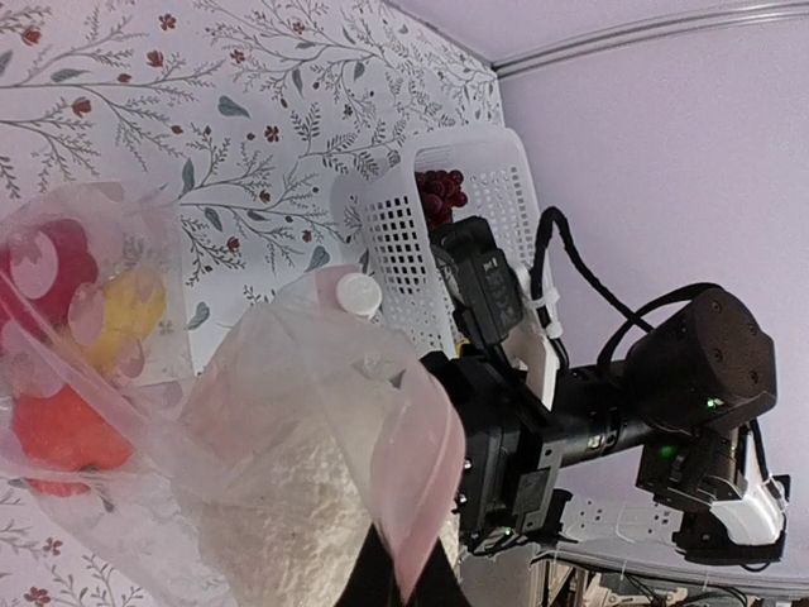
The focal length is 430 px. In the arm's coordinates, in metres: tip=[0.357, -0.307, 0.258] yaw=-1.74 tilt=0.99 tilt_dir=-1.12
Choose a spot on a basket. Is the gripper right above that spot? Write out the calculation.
Basket: pixel (400, 268)
Where the gripper would land: (128, 393)
Gap right in the image ~ 0.234 m
Gap up in the image ~ 0.100 m
Image right, in the arm's axes = (cos(yaw), sin(yaw)) = (cos(-1.74), sin(-1.74)) = (-0.168, -0.986)
Image up, in the arm's axes = (-sin(yaw), cos(yaw)) = (0.986, -0.168)
Move = gap right * image right + gap up * image up = 0.234 * (-0.168, -0.986) + 0.100 * (0.986, -0.168) = (0.059, -0.248) m
Target = tip + move = (0.357, -0.307) + (0.059, -0.248) = (0.416, -0.555) m
Length of the move = sqrt(0.059**2 + (-0.248)**2) = 0.255 m
Lined up (within 0.02 m)? 0.255 >= 0.02, so no
